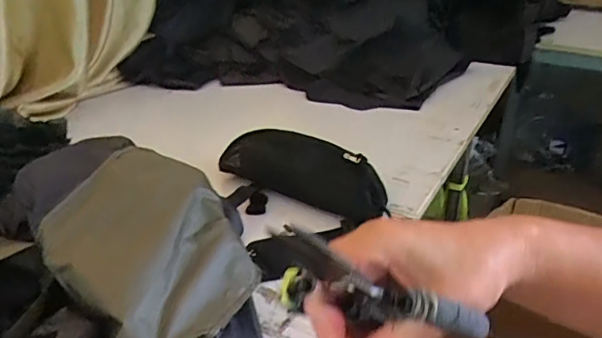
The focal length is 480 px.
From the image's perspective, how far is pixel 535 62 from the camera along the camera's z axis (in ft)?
4.828

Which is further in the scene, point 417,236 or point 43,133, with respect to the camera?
point 43,133

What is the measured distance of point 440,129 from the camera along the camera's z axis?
3.067 feet

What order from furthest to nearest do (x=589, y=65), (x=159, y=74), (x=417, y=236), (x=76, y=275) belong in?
(x=589, y=65) > (x=159, y=74) > (x=76, y=275) > (x=417, y=236)

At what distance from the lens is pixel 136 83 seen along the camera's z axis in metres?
1.165

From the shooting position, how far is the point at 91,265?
0.455 meters

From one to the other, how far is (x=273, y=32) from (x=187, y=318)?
94.5 centimetres

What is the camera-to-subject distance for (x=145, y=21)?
1160 mm

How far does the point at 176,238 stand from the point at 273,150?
0.956 ft

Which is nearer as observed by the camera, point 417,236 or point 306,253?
point 417,236

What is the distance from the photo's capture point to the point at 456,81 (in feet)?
4.146

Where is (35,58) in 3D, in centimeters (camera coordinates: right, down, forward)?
(-55.3, -23.1, 99.8)

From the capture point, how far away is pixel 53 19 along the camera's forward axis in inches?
37.33

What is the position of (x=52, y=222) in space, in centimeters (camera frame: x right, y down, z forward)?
(-25.3, 5.4, 48.8)

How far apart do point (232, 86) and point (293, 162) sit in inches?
19.01

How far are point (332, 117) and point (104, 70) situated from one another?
21.40 inches

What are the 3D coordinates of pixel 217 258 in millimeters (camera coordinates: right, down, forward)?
(-85, 91, 485)

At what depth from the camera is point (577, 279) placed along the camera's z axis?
0.291 m

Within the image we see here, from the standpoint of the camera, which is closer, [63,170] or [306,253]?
[63,170]

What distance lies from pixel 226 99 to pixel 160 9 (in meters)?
0.269

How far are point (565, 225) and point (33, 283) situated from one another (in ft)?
1.654

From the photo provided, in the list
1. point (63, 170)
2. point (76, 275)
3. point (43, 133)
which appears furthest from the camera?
point (43, 133)

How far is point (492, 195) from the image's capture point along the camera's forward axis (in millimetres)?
1482
